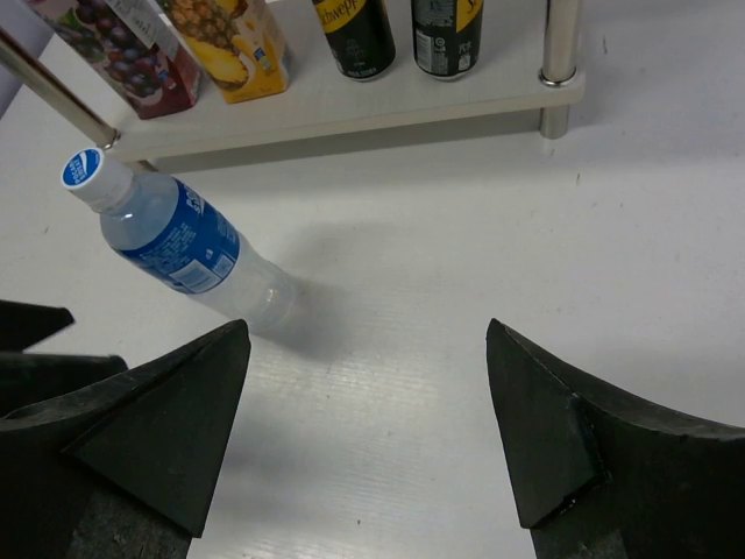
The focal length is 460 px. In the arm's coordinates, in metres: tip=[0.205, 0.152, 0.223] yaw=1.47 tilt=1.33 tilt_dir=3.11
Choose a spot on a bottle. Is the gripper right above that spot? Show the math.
Bottle: pixel (158, 224)
Where the gripper would land: (464, 423)
Gap right in the image ≈ -0.154 m
Gap up in the image ≈ 0.101 m
Image right, in the arm's axes = (cos(yaw), sin(yaw)) = (cos(1.47), sin(1.47)) = (0.101, 0.995)
Image up, in the arm's axes = (-sin(yaw), cos(yaw)) = (-0.995, 0.101)
Move = gap right * image right + gap up * image up = -0.154 * (0.101, 0.995) + 0.101 * (-0.995, 0.101) = (-0.116, -0.143) m
Target = tip + move = (0.205, 0.152) + (-0.116, -0.143) = (0.089, 0.009) m
Length of the move = sqrt((-0.116)^2 + (-0.143)^2) = 0.184 m
Lined up (within 0.02 m)? 0.184 >= 0.02, so no
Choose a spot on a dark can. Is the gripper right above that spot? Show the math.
Dark can: pixel (355, 23)
Where the gripper would land: (464, 423)
Gap right in the image ≈ -0.047 m
Gap up in the image ≈ 0.294 m
Image right, in the arm's axes = (cos(yaw), sin(yaw)) = (cos(1.47), sin(1.47)) = (0.101, 0.995)
Image up, in the arm's axes = (-sin(yaw), cos(yaw)) = (-0.995, 0.101)
Move = gap right * image right + gap up * image up = -0.047 * (0.101, 0.995) + 0.294 * (-0.995, 0.101) = (-0.297, -0.017) m
Target = tip + move = (0.205, 0.152) + (-0.297, -0.017) = (-0.092, 0.135) m
Length of the move = sqrt((-0.297)^2 + (-0.017)^2) = 0.297 m
Lined up (within 0.02 m)? 0.297 >= 0.02, so no
